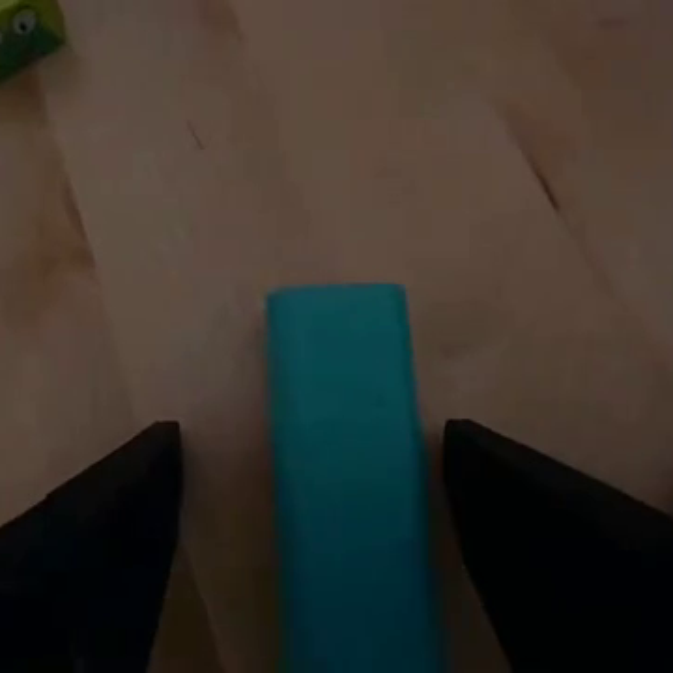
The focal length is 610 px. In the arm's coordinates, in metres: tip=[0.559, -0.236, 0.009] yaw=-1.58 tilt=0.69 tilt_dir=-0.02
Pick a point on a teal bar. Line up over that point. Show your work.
Teal bar: at (350, 458)
Spot straight below the gripper: (312, 447)
Offset right in the image ~ 0.003 m
Offset up in the image ~ -0.005 m
Image right, in the arm's axes = (cos(yaw), sin(yaw)) = (cos(-1.58), sin(-1.58)) = (-0.009, -1.000)
Image up, in the arm's axes = (-sin(yaw), cos(yaw)) = (1.000, -0.009)
Move = offset right * image right + offset up * image up = 0.003 * (-0.009, -1.000) + (-0.005) * (1.000, -0.009) = (-0.005, -0.003) m
New position = tip + move = (0.559, -0.236) + (-0.005, -0.003) = (0.554, -0.239) m
Length of the move = sqrt((-0.005)**2 + (-0.003)**2) = 0.006 m
Lined up before the move (within 0.02 m)? 0.006 < 0.02, so yes
